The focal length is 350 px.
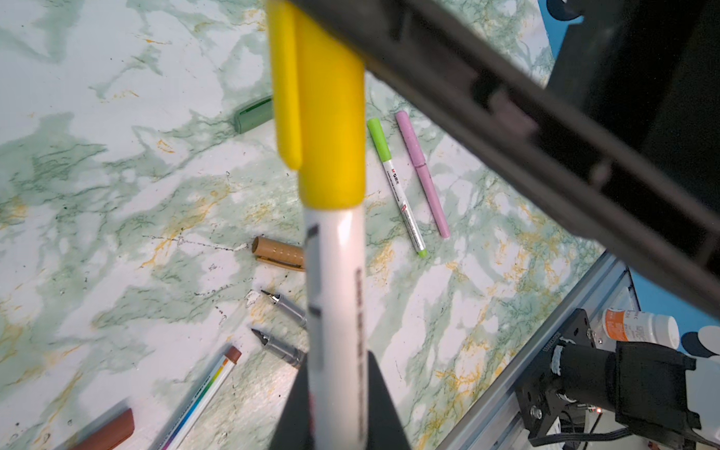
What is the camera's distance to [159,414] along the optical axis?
229 mm

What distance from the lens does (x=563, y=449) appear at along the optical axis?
50.0 cm

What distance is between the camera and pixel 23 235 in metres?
0.186

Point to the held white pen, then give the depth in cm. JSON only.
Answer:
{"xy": [337, 310], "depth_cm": 5.7}

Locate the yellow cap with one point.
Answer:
[323,110]

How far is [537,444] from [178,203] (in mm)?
462

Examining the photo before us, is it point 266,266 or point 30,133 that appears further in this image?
point 266,266

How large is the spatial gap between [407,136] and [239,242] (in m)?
0.200

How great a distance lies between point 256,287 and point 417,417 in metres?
0.202

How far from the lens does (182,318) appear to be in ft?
0.775

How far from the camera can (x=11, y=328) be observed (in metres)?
0.185

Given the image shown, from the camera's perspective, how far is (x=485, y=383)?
42.7 centimetres

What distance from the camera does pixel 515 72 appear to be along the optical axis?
43 millimetres

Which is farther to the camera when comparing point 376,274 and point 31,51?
point 376,274

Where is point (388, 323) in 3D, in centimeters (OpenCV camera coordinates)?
(2.6, 8.3, 34.6)

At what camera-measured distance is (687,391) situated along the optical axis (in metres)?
0.387

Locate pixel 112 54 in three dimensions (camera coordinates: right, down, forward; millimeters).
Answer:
(-165, -106, 209)

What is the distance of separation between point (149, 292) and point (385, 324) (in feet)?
0.666
